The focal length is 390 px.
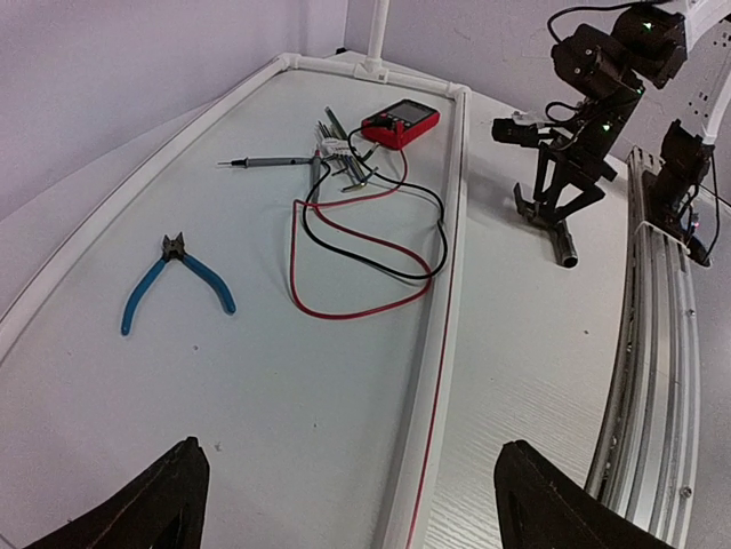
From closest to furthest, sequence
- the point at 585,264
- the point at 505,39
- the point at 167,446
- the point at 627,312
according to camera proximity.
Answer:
the point at 167,446
the point at 627,312
the point at 585,264
the point at 505,39

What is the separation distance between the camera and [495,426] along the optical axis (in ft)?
0.912

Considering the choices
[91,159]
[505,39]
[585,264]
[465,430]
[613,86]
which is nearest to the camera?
[465,430]

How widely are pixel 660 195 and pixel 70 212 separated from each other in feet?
2.936

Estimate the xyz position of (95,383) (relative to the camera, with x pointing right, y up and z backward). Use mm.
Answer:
(-215, -96, -263)

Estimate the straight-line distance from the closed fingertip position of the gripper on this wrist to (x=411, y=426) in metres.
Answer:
0.198

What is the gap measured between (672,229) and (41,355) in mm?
829

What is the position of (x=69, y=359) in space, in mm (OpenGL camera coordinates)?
(-252, -81, -272)

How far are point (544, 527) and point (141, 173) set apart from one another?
509mm

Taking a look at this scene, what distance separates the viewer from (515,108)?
2.531 feet

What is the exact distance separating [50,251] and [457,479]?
1.542 feet

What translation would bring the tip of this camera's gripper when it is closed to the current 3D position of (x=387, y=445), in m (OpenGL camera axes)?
(0.024, -0.076, -0.170)

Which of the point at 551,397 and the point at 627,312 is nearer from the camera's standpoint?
the point at 551,397

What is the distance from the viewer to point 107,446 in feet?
0.758

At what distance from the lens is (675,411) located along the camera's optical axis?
27.6cm

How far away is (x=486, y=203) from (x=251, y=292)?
310mm

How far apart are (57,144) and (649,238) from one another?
87.6cm

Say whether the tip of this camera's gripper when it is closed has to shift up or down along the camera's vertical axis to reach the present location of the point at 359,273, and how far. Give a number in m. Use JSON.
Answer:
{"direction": "up", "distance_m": 0.047}

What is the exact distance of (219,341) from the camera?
308 mm

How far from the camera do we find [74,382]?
25.9 centimetres

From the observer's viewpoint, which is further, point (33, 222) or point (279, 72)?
point (279, 72)

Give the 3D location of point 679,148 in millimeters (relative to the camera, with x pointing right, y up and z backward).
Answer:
(511, 189, -447)

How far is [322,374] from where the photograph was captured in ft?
0.977

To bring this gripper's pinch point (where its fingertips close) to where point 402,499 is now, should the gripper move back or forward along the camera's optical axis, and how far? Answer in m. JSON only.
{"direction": "forward", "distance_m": 0.143}

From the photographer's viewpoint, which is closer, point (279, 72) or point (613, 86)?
point (613, 86)

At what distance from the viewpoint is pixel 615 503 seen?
0.729ft

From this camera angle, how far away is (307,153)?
1.676ft
